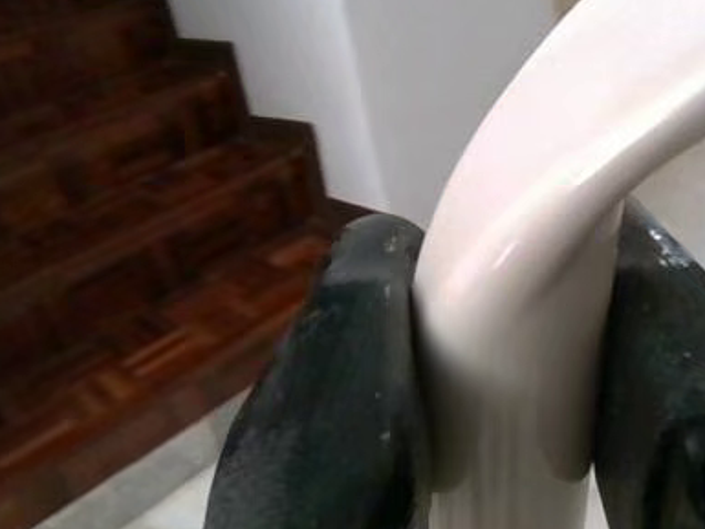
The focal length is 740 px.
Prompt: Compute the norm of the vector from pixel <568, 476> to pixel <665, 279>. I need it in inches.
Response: 1.0 inches

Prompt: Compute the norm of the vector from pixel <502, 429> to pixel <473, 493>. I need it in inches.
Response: 0.4 inches

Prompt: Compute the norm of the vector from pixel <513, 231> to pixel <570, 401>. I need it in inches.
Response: 0.9 inches

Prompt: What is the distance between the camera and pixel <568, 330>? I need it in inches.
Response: 2.5 inches

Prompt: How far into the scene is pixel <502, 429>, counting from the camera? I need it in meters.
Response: 0.072 meters

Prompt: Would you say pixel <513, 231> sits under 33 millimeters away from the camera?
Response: No

